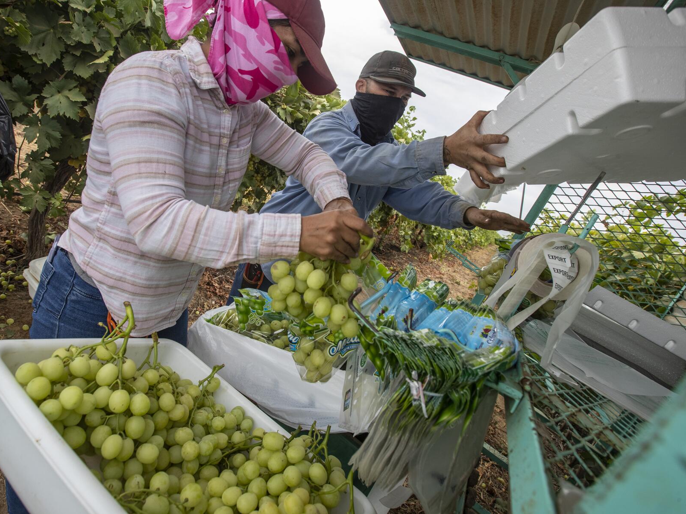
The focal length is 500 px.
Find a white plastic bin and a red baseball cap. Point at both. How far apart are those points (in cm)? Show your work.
White plastic bin: at (272, 375), depth ~ 104.8 cm
Red baseball cap: at (296, 12), depth ~ 86.5 cm
Gap in the image plane ~ 68.8 cm
Depth gap = 104.8 - 86.5 = 18.3 cm
Distance = sqrt(gap in the image plane**2 + depth gap**2) = sqrt(68.8**2 + 18.3**2) = 71.2 cm
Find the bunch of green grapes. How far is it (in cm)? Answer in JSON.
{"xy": [316, 291], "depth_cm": 77.9}
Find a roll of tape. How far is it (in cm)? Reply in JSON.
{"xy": [537, 251], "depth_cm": 84.1}
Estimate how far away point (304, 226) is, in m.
0.78
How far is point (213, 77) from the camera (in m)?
0.89
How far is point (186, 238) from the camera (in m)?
0.76
